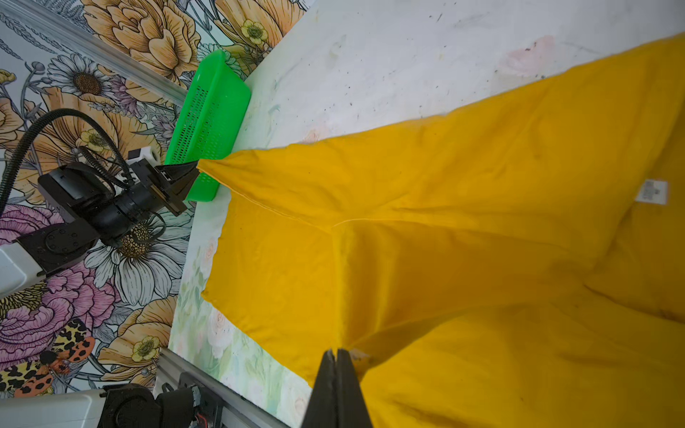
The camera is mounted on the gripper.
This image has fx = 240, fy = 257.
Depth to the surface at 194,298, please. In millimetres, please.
592 millimetres
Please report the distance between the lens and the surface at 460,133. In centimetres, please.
21.6 centimetres
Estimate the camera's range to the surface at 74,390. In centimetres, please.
55.4 centimetres
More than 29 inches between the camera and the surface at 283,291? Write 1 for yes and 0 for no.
0
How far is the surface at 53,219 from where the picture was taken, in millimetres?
564 millimetres
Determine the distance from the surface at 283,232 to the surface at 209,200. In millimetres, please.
381 millimetres
